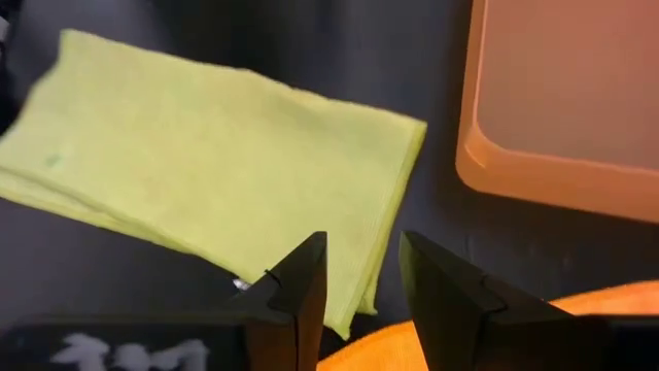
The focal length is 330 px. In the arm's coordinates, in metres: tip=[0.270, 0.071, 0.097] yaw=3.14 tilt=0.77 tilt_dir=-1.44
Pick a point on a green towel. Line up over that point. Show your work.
Green towel: at (163, 147)
Spot straight below the gripper: (368, 281)
Error right in the picture ≈ -0.149 m
Error up in the picture ≈ 0.098 m
Picture right, in the arm's axes = (cos(yaw), sin(yaw)) = (cos(3.14), sin(3.14)) = (-1.000, 0.002)
Picture up, in the arm's axes = (-sin(yaw), cos(yaw)) = (-0.002, -1.000)
Move = error right × picture right + error up × picture up = -0.149 × (-1.000, 0.002) + 0.098 × (-0.002, -1.000) = (0.149, -0.098) m
Goal = tip + move = (0.270, 0.071) + (0.149, -0.098) = (0.419, -0.027) m
Distance to move = √(0.149² + (-0.098)²) = 0.178 m
Lined up before the move (within 0.02 m)? 0.178 ≥ 0.02, so no
